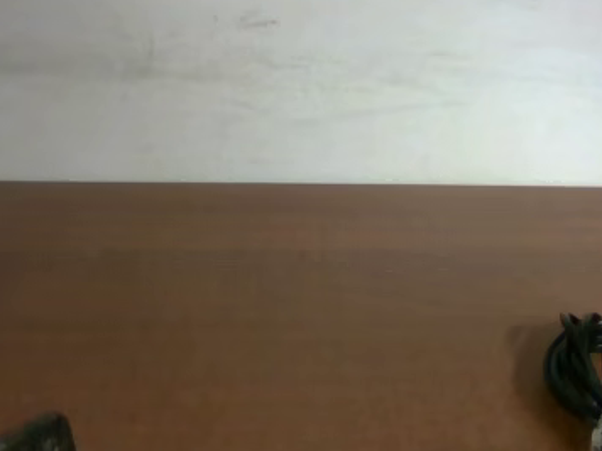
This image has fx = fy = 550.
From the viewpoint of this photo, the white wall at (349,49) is 57.3 centimeters away.
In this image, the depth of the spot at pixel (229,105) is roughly 60.3 centimeters.
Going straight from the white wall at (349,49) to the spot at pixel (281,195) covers 16.8 centimeters.
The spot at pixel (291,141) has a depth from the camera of 61.8 centimeters.
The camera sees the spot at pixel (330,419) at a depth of 32.1 centimeters.
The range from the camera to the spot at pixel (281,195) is 60.8 centimeters.
